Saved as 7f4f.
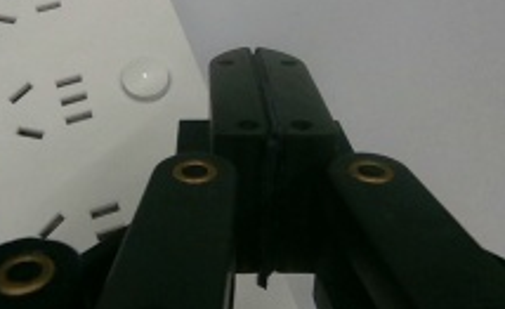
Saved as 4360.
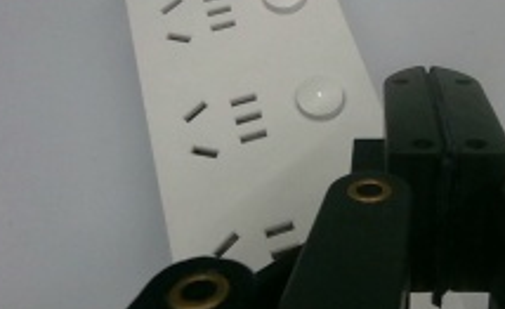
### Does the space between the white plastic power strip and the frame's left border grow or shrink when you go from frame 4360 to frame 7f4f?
Shrink.

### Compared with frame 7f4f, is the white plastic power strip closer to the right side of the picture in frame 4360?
Yes.

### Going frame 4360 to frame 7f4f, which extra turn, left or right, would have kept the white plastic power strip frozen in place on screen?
Left.

